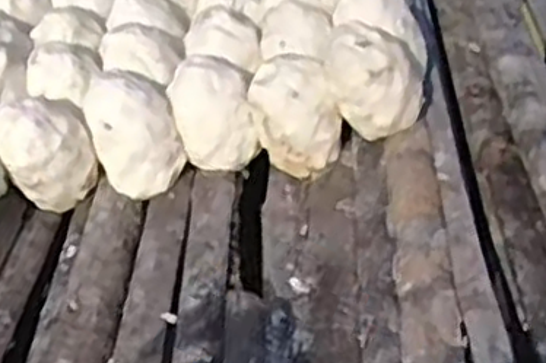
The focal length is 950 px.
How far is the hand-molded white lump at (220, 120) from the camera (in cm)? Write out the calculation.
Endpoints: (214, 57), (214, 170)
Real span ≈ 10.8 cm
Span in pixels = 170 - 57 = 113 px
Distance = focal length * real span / span in pixels = 950 * 10.8 / 113 = 90.8 cm
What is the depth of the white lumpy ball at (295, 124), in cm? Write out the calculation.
Endpoints: (297, 55), (297, 178)
Real span ≈ 11.5 cm
Span in pixels = 178 - 55 = 123 px
Distance = focal length * real span / span in pixels = 950 * 11.5 / 123 = 88.8 cm
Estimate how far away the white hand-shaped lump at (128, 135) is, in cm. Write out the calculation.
Endpoints: (107, 71), (150, 198)
Real span ≈ 12.6 cm
Span in pixels = sqrt((150 - 107)^2 + (198 - 71)^2) = 134 px
Distance = focal length * real span / span in pixels = 950 * 12.6 / 134 = 89.3 cm
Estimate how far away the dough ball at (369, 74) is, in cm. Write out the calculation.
Endpoints: (371, 26), (371, 141)
Real span ≈ 10.6 cm
Span in pixels = 141 - 26 = 115 px
Distance = focal length * real span / span in pixels = 950 * 10.6 / 115 = 87.6 cm
